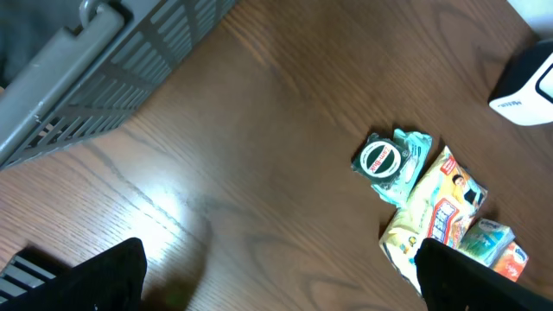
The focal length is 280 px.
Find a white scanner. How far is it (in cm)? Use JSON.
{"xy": [528, 86], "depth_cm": 40.8}
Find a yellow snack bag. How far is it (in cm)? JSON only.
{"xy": [432, 219], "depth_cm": 42.9}
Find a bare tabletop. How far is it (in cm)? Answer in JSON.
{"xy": [260, 155], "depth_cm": 41.5}
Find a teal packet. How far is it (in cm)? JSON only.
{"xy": [486, 238], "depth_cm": 45.3}
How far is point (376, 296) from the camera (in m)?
0.471
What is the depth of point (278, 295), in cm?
44.1
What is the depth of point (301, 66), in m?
0.412
